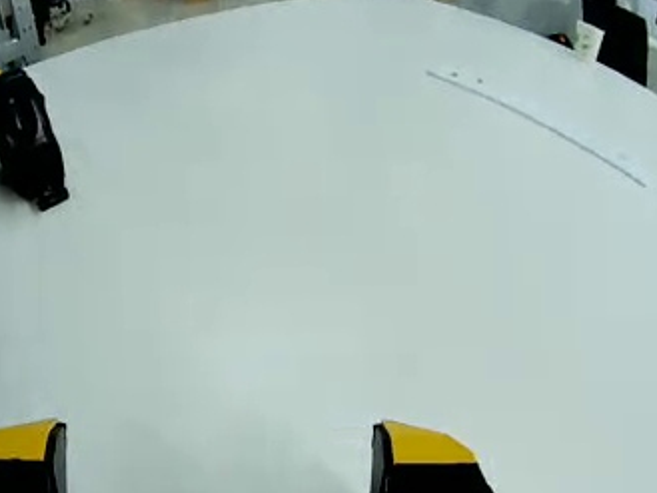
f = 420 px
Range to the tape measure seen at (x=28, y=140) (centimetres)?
Roughly 23.2 cm
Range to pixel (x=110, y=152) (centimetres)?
Roughly 29.0 cm
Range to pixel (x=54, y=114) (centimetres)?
Roughly 33.4 cm
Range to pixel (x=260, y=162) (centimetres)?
Roughly 29.6 cm
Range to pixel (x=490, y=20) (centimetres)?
Roughly 76.5 cm
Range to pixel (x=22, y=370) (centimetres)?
Roughly 15.7 cm
